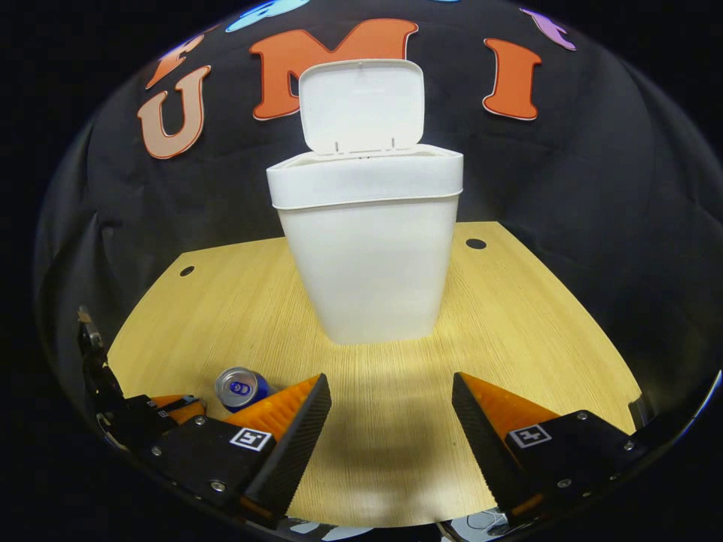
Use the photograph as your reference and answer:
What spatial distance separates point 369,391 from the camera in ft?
0.87

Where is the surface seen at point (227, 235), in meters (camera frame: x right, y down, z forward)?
(-0.402, -0.121, 0.631)

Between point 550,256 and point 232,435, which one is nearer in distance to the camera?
point 232,435

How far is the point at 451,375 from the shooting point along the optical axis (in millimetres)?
269

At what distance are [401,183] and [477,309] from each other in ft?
0.93

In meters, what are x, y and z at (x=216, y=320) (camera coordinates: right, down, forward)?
(-0.281, 0.103, 0.393)

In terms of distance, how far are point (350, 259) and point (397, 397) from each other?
7.64 inches

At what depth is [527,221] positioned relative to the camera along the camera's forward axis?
593mm

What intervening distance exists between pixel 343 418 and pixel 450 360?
6.50 inches

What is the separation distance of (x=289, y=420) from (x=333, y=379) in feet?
0.69

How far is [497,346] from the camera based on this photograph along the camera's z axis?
0.29 metres

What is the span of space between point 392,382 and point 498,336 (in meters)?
0.18

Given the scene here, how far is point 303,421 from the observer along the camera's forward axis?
3.65 inches

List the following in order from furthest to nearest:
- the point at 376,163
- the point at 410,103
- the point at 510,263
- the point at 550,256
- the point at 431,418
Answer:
the point at 550,256, the point at 510,263, the point at 410,103, the point at 431,418, the point at 376,163

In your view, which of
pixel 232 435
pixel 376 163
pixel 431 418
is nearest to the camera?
pixel 232 435

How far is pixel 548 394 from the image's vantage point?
20.2cm

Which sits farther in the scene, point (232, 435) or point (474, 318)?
point (474, 318)

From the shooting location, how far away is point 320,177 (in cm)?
18.5

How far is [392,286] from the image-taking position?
0.876ft

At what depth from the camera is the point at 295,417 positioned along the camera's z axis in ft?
0.31

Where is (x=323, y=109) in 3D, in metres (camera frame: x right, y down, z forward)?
(-0.063, -0.266, 0.273)

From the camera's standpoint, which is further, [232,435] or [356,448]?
[356,448]
